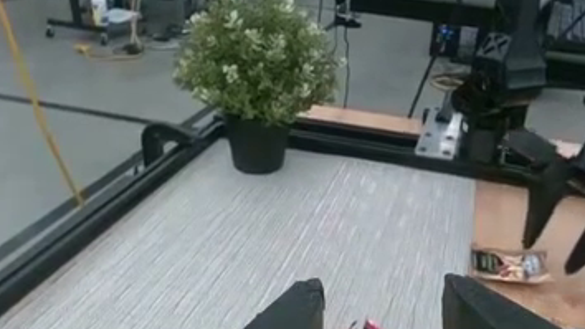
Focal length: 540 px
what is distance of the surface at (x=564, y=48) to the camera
98.9 centimetres
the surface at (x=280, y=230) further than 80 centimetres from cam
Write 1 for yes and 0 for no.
0
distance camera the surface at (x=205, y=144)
73.0 centimetres
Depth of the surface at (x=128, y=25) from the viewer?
434.5 centimetres
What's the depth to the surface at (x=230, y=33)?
57.3 centimetres
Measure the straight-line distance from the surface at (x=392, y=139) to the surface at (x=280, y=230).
25.6 centimetres
